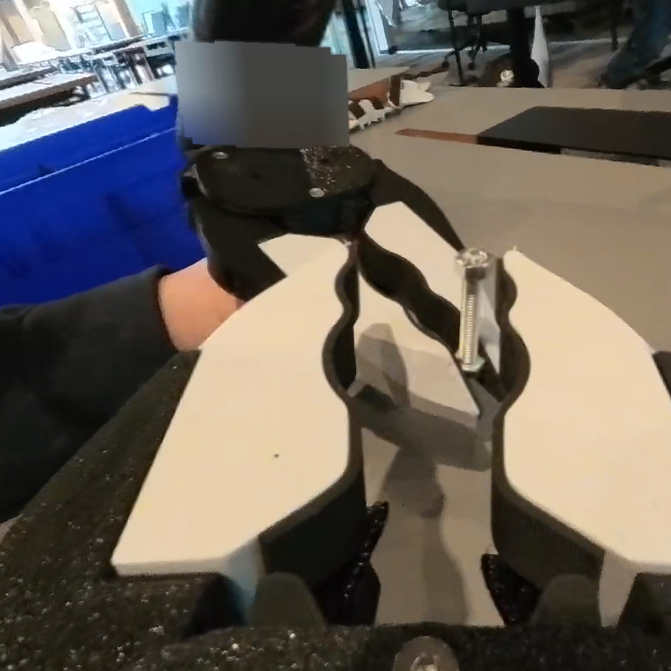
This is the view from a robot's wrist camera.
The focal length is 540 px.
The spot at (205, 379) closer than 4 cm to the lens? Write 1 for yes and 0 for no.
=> 0
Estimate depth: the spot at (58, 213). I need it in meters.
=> The depth is 0.372 m.
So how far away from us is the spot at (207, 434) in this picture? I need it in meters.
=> Depth: 0.082 m.
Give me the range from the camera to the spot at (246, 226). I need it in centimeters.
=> 20.1 cm from the camera.
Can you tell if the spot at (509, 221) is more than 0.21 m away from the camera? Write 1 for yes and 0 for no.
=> 1
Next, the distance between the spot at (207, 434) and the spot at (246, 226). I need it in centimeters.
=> approx 13.1 cm
